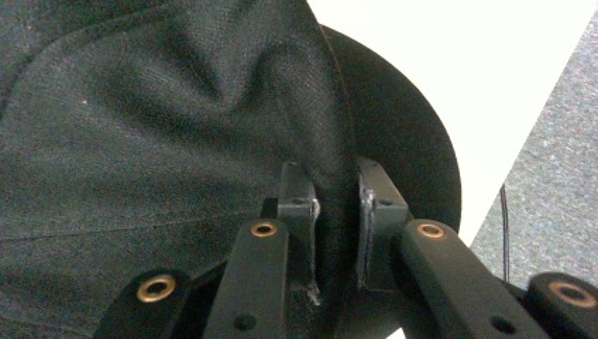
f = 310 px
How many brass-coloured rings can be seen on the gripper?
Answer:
There are four brass-coloured rings.
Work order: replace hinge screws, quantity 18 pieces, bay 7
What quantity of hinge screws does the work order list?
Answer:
18 pieces
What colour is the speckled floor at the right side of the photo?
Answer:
The floor is grey.
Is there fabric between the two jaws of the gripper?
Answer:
Yes, a fold of fabric is between the jaws.
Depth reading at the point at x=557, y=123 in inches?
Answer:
about 33.2 inches
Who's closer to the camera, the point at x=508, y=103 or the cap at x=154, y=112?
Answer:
the cap at x=154, y=112
